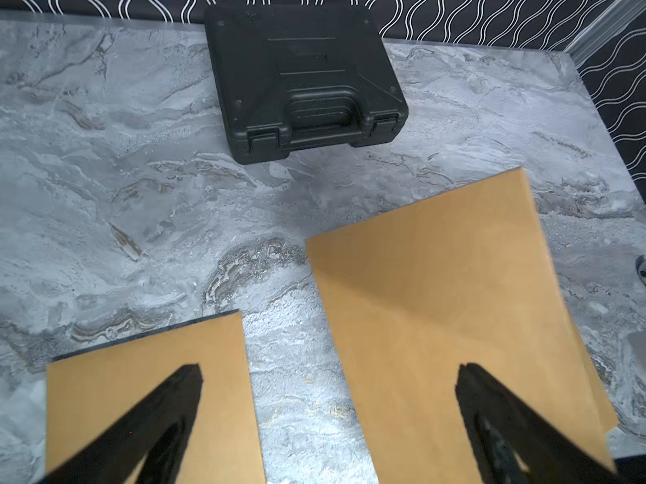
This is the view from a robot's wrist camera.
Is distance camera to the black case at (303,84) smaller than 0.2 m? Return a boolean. False
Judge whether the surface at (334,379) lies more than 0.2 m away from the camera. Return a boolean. True
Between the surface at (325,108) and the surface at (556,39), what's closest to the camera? The surface at (325,108)
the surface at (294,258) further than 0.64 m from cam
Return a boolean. False
